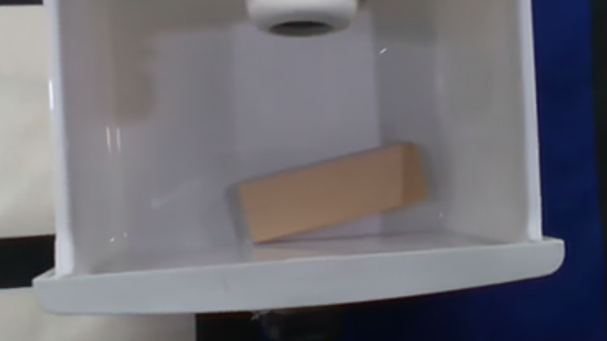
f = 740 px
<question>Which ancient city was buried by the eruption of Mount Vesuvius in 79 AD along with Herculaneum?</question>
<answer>Pompeii was buried by that eruption along with Herculaneum.</answer>
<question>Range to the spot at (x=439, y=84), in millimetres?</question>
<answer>333 mm</answer>
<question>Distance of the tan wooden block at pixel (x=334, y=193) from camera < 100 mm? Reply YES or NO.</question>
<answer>NO</answer>
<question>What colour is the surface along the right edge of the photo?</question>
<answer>The surface along the right edge is blue.</answer>
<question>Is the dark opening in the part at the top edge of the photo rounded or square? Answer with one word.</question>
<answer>Rounded</answer>
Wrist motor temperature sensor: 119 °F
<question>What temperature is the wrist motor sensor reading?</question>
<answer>119 °F</answer>
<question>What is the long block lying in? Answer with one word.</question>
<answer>Drawer</answer>
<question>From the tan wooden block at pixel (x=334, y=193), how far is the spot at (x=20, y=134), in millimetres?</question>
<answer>135 mm</answer>
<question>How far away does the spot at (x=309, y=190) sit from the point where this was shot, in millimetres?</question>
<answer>317 mm</answer>
